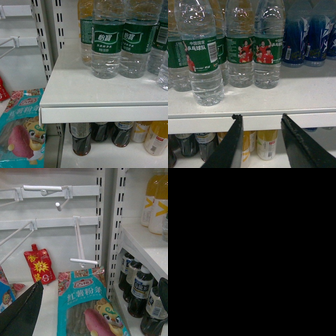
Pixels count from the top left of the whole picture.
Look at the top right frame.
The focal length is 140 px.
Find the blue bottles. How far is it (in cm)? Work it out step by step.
Location: (315, 35)
Edge pixels: (308, 30), (329, 34)
Apparent size = √((329 - 308)² + (34 - 30)²) = 21 px
Physical size ≈ 6.0 cm
Distance from the camera = focal length × physical size / apparent size = 140 × 6.0 / 21 = 40.0 cm
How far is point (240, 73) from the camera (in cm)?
32.2
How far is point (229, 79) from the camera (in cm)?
34.5
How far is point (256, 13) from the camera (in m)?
0.276
